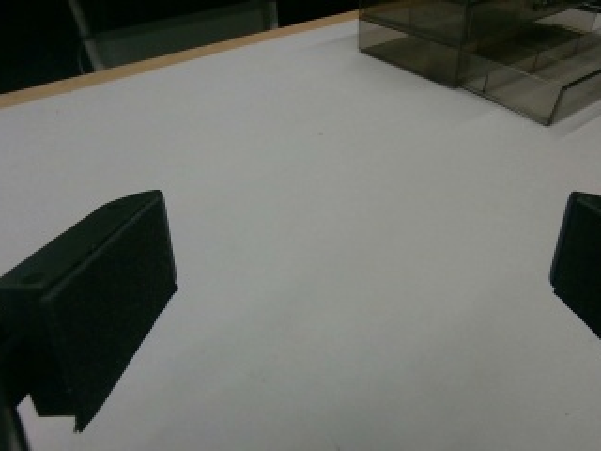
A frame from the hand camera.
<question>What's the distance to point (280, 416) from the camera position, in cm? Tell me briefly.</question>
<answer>Point (280, 416) is at a depth of 14.8 cm.</answer>
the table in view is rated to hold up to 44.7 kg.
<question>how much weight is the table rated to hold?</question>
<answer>the table is rated to hold up to 44.7 kg.</answer>
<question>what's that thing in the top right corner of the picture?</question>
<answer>it's a smoky see-through plastic box that looks like a drawer organizer with a drawer pulled out.</answer>
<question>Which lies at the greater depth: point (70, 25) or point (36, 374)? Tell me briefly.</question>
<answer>Of point (70, 25) and point (36, 374), the one farther from the camera is point (70, 25).</answer>
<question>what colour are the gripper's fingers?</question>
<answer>they're black, or a very dark green-black.</answer>
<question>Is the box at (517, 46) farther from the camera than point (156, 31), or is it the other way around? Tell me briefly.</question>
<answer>Of the box at (517, 46) and point (156, 31), the one sitting further away is point (156, 31).</answer>
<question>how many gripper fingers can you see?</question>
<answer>two of them</answer>
